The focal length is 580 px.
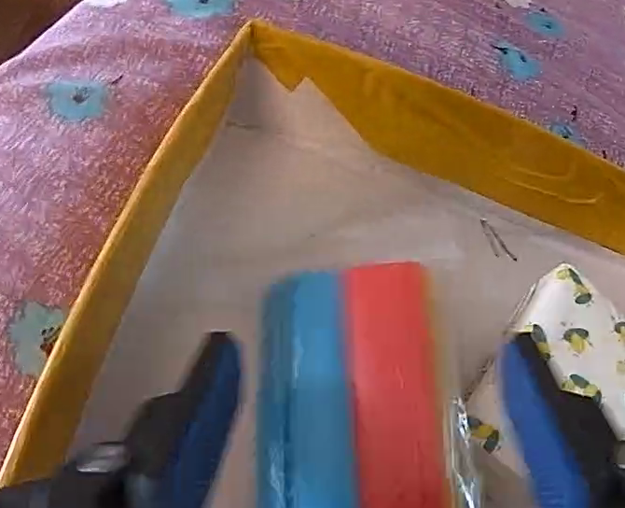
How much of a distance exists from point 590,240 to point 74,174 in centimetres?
18.7

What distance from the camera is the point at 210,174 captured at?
17.6cm

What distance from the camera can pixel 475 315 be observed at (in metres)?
0.180

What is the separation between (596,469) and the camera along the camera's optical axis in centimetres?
7.3

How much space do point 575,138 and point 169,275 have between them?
0.186 m

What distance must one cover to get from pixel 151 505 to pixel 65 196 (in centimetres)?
11.1

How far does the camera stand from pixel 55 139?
0.167 m

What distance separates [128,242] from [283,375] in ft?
0.161

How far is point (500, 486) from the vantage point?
0.506ft

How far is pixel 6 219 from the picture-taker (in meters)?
0.151

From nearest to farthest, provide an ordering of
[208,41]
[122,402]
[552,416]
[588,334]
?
1. [552,416]
2. [122,402]
3. [588,334]
4. [208,41]

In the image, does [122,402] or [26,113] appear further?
[26,113]

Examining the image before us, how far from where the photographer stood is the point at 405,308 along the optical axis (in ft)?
0.510

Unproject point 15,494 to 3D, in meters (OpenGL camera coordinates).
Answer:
(-0.047, -0.038, -0.076)

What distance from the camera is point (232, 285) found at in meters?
0.163

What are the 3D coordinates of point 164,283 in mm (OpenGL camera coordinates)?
(-41, -8, -154)

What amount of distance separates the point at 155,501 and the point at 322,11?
0.690 ft

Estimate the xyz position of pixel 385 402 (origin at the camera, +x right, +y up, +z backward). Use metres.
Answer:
(0.018, -0.037, -0.140)

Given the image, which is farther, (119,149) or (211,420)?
(119,149)

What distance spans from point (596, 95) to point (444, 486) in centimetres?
22.9

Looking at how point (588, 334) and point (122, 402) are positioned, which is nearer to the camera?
point (122, 402)

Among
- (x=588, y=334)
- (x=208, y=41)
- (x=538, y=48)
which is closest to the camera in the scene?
(x=588, y=334)

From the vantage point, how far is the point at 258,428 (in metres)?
0.137
